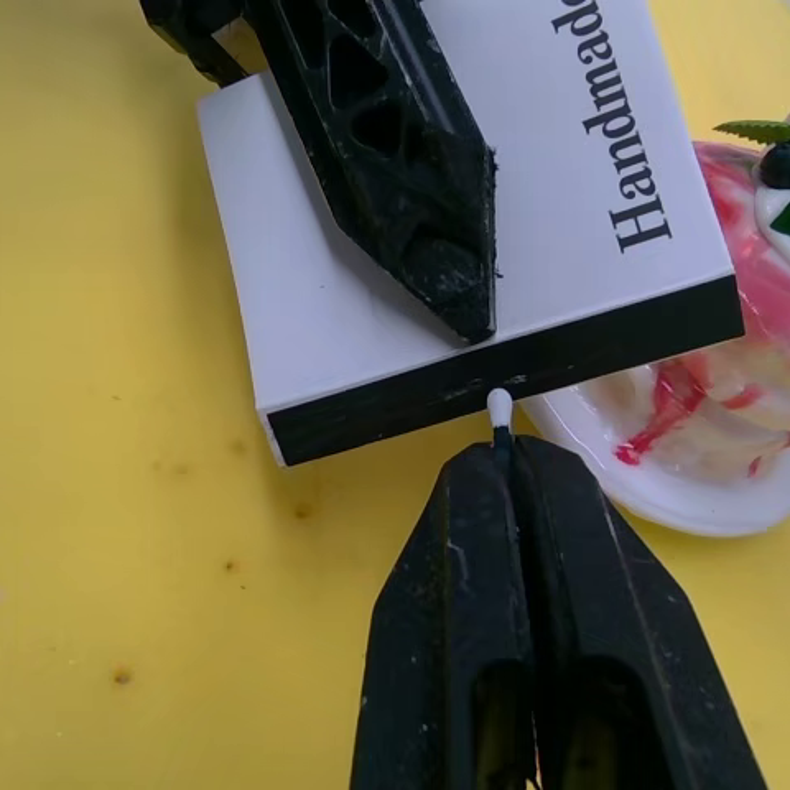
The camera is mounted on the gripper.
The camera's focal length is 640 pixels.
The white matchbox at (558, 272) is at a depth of 10.6 centimetres.
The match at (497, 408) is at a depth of 11.0 centimetres.
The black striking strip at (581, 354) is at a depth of 10.8 centimetres.
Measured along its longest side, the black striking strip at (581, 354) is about 8.0 centimetres.
